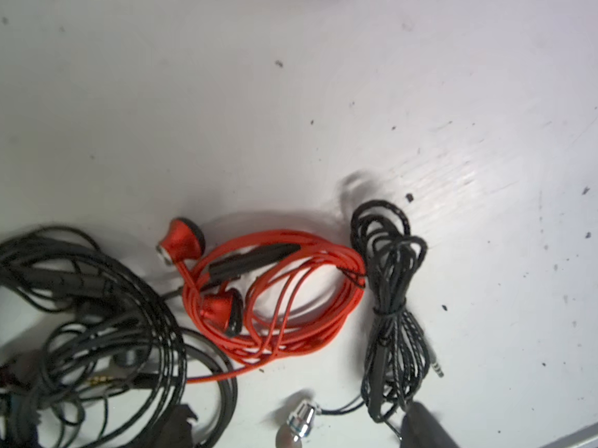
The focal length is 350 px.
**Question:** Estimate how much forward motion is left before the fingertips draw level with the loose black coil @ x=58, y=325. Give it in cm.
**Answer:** 3.9

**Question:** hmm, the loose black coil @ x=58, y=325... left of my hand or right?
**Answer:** left

